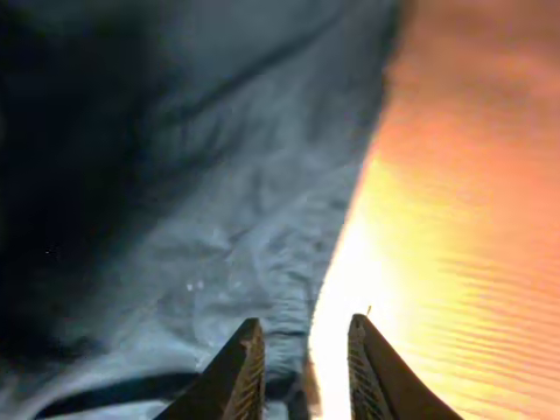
**Please identify which of the point at (159, 326) and the bare desk @ (517, 235) is nearest the camera.**
bare desk @ (517, 235)

**what is distance of the crumpled navy trousers @ (168, 235) to the camera
Report lengths in centimeters. A rough figure will do. Digits only.**
21

**Tell me how far into the scene the point at (261, 161) sits, measured from the camera. Report lengths in centimeters. A rough figure will do. Digits only.**
19

**Out of the point at (307, 398) and the point at (286, 158), which is closer in?**
point at (286, 158)

